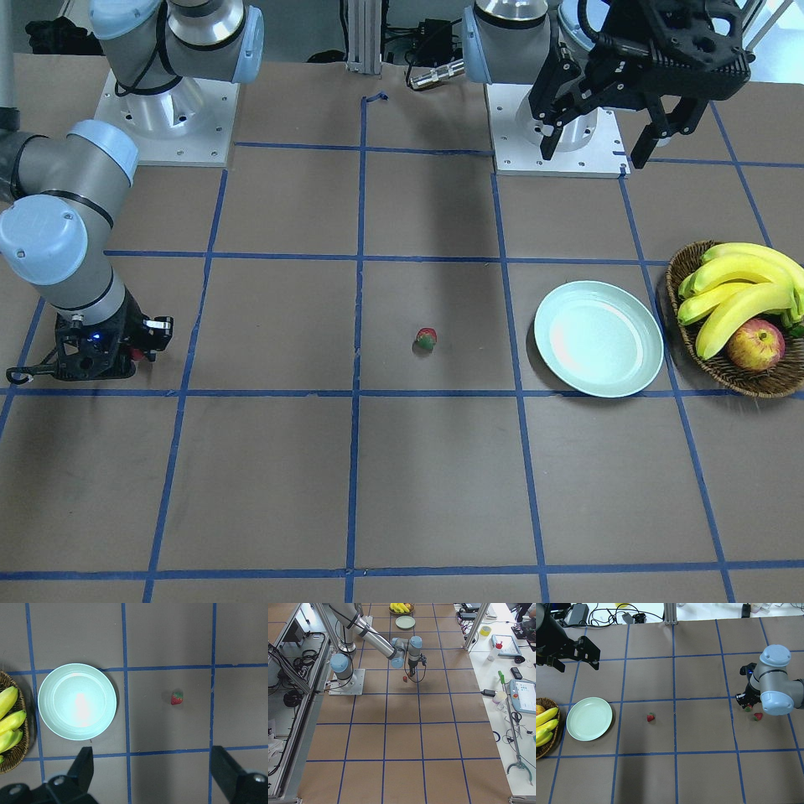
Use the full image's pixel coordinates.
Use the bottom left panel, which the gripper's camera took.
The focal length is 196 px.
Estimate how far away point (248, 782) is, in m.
0.096
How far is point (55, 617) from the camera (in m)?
0.491
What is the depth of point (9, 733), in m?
0.446
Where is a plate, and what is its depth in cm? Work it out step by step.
Pixel: (77, 701)
Endpoints: (38, 701), (116, 701)
Span in pixels = 116 − 38 = 78 px
Actual span ≈ 19.4 cm
Distance = focal length × actual span / span in pixels = 196 × 19.4 / 78 = 48.7 cm
